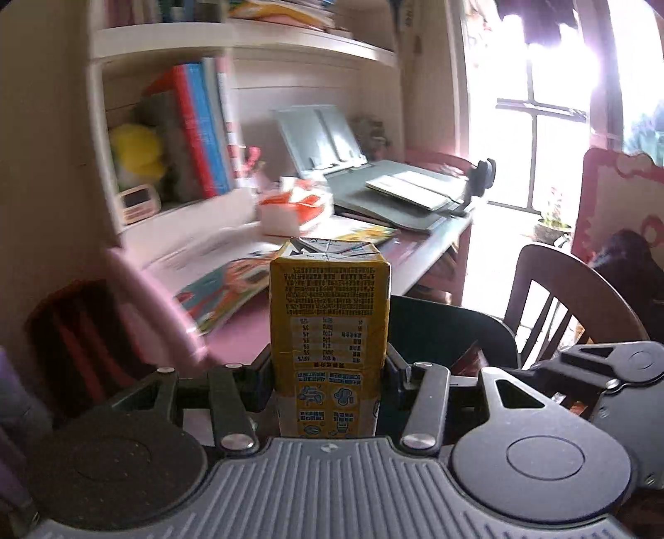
- distance from camera to the brown wooden chair seen at (572, 299)?
- Somewhere near 37.0 cm.
- So how far away from us is the spot at (496, 205) in this picture?
- It's about 250.8 cm away.
- distance from camera to the spot at (223, 343)?
- 32.7 cm.
- Given the yellow drink carton seen at (329, 328) and the grey book stand seen at (356, 166), return the one farther from the camera.
- My answer is the grey book stand.
- What's farther from the viewpoint: the spot at (369, 303) or the spot at (103, 382)?
- I think the spot at (103, 382).
- Would the spot at (348, 415) be farther from the viewpoint than the spot at (484, 61)? True or false?
- False.
- Find the distance between the spot at (101, 316) and the camera.
- It's about 54.9 cm away.
